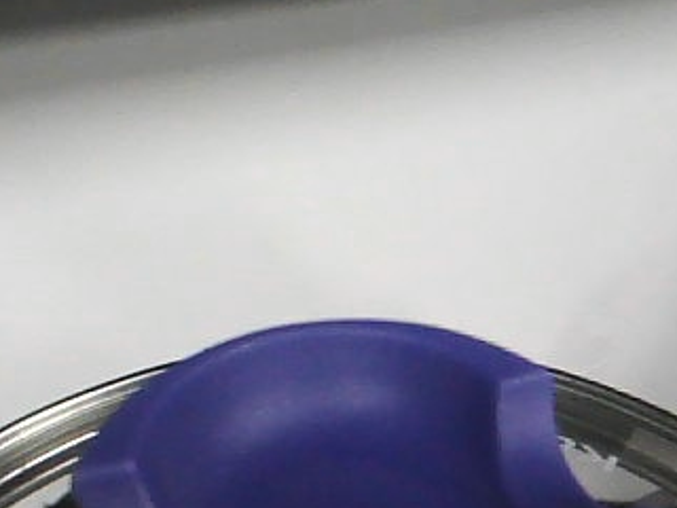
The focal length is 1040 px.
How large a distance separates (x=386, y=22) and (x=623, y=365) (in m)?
0.224

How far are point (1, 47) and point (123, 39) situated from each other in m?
0.038

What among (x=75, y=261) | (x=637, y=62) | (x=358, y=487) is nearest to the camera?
(x=358, y=487)

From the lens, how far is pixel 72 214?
0.356 m

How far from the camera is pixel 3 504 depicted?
22.6cm

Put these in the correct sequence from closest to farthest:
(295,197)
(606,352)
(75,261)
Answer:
(75,261) < (295,197) < (606,352)

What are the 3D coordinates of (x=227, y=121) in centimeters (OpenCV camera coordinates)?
(-3.9, -4.7, 36.9)

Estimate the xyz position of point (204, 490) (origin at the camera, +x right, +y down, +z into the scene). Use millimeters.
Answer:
(-14, 25, 109)

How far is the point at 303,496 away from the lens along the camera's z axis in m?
0.111

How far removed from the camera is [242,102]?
1.211 ft

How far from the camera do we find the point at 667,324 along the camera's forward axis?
1.678 ft

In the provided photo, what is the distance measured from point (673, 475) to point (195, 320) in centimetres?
22.5

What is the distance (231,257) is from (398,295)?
0.080 meters

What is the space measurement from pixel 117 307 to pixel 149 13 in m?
0.105

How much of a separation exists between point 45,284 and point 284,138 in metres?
0.099

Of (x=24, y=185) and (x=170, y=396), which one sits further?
(x=24, y=185)

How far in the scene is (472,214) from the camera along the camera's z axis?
435 mm

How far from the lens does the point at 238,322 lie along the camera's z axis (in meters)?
0.404

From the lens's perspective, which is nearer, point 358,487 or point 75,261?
point 358,487

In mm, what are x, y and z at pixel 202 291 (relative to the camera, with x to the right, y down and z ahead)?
(-51, 14, 392)

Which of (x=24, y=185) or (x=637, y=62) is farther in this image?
(x=637, y=62)

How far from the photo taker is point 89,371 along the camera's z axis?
1.256ft

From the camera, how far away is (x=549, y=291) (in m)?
0.470
